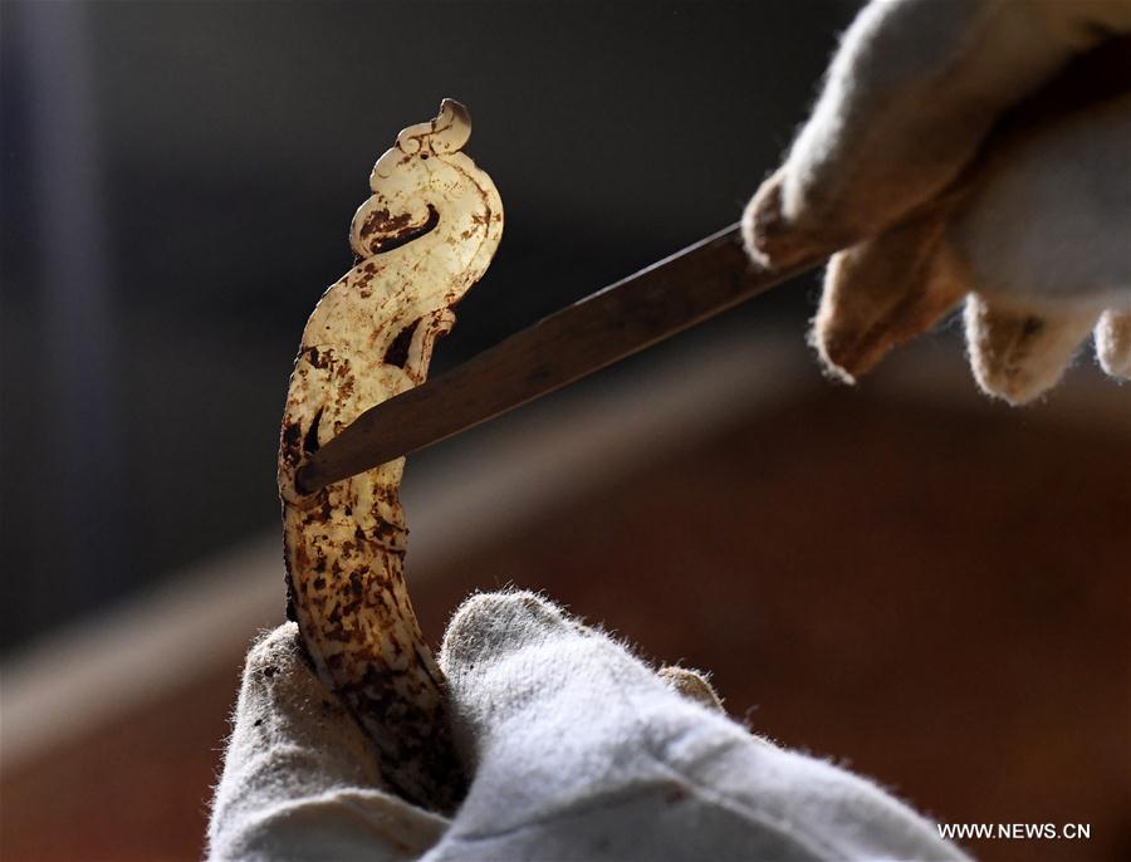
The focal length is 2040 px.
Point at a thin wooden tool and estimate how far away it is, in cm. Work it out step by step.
Location: (553, 352)
Endpoints: (297, 476), (821, 258)
Size in the image = √((821 - 297)² + (476 - 258)²) = 568 px
True size ≈ 9.5 cm
Distance = focal length · true size / size in the image = 2040 · 9.5 / 568 = 34.1 cm
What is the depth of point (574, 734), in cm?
32.1
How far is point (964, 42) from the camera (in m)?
0.293
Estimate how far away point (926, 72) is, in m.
0.293
